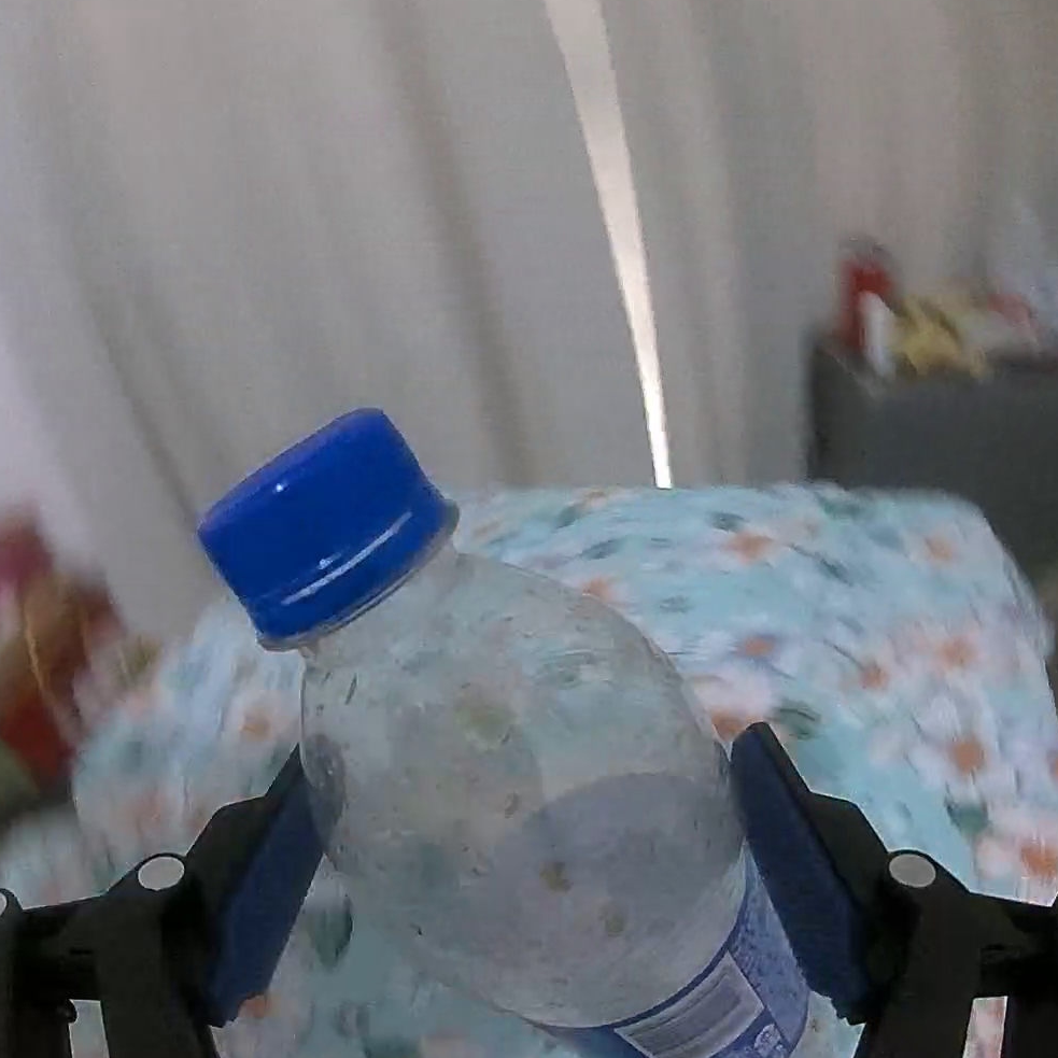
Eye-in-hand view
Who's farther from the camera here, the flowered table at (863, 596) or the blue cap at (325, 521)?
The flowered table is the farther one.

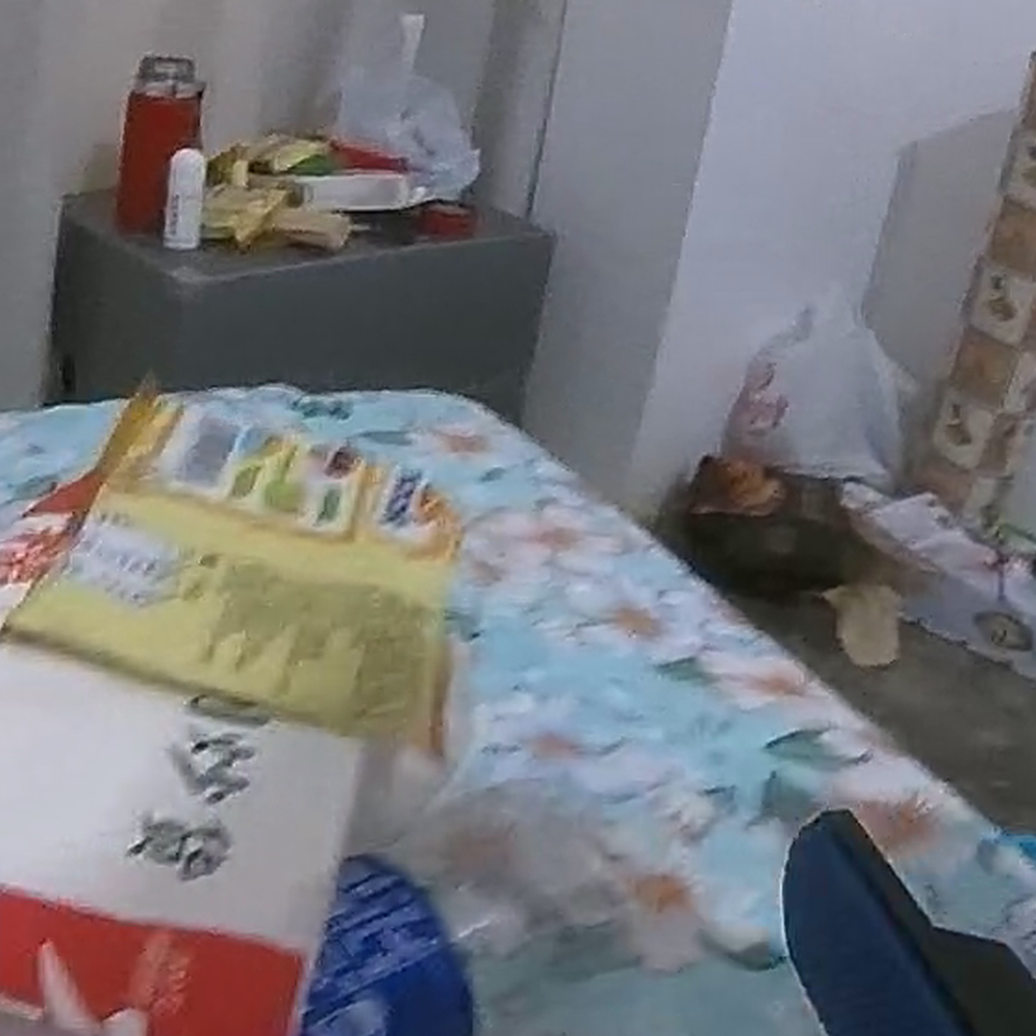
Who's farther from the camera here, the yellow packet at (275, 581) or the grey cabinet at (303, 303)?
The grey cabinet is the farther one.

